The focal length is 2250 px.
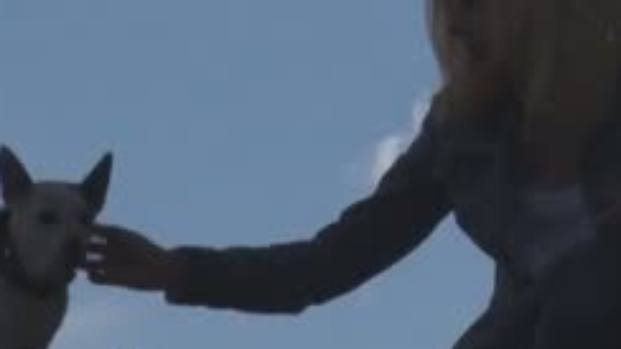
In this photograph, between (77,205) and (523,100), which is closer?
(523,100)

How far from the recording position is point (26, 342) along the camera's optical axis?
29.6 feet

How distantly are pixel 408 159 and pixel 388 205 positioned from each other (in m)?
0.15

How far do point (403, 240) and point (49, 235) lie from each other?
2831 millimetres

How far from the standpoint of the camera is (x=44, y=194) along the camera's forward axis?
351 inches

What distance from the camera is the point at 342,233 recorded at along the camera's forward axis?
629cm

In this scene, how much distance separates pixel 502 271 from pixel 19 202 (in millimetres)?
3277

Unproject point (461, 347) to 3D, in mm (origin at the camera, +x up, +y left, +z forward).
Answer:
(-472, -413, 6124)

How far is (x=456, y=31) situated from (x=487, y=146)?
324 mm

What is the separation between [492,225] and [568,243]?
0.83 feet

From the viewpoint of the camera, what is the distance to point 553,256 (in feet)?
19.4

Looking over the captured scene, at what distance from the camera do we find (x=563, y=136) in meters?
6.00

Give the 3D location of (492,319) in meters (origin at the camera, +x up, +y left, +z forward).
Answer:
(-0.39, -0.49, 6.08)

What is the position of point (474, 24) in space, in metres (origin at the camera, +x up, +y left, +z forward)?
(0.40, -0.44, 5.98)

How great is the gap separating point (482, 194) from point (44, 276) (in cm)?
323

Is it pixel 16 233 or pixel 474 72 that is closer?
pixel 474 72

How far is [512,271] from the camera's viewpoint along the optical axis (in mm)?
6087

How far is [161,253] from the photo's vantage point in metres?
6.01

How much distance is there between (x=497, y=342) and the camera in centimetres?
587

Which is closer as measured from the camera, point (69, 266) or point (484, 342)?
point (484, 342)

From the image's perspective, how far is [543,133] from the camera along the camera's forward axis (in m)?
6.02
